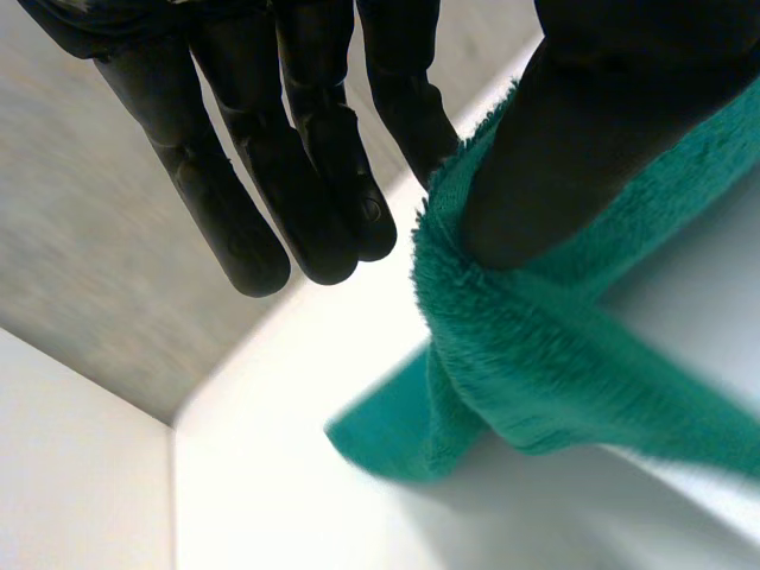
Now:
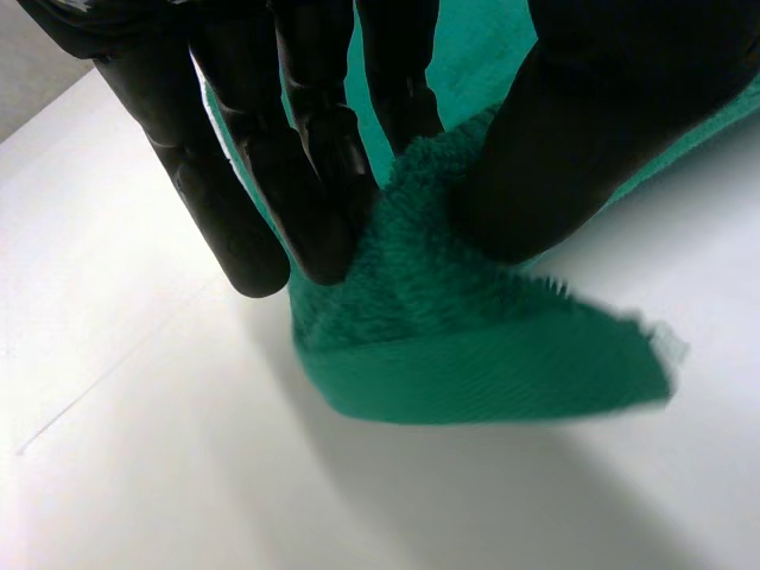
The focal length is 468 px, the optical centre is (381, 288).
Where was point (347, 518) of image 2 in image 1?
out of view
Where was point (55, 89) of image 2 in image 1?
[241, 337]
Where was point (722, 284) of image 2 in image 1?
out of view
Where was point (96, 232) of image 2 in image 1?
[303, 518]
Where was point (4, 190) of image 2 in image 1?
[210, 442]
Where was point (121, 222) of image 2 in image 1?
[325, 512]
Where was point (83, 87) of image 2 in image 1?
[263, 335]
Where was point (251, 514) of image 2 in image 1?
out of view
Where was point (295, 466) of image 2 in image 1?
out of view
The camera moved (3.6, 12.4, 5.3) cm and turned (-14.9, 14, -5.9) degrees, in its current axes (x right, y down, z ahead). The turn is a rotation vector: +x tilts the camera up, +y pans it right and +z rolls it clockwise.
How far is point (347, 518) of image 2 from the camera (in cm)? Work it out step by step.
Match in image 1: out of view, so can't triangulate
Depth ≈ 16.6 cm
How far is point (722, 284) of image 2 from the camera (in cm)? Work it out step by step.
Match in image 1: out of view, so can't triangulate
Depth ≈ 16.0 cm
